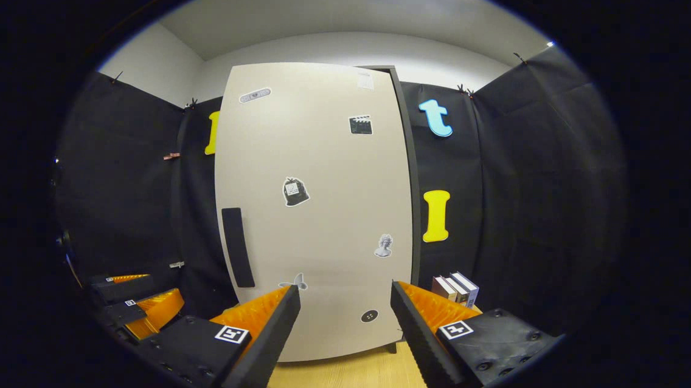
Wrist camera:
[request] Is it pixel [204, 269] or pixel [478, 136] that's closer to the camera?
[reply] pixel [204, 269]
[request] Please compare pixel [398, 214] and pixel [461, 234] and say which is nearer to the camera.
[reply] pixel [398, 214]
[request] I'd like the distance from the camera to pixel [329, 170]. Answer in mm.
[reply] about 339 millimetres
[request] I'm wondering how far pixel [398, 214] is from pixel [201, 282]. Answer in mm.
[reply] about 1141 millimetres
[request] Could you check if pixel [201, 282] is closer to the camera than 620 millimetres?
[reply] no
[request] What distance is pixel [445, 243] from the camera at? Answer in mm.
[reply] about 922 millimetres
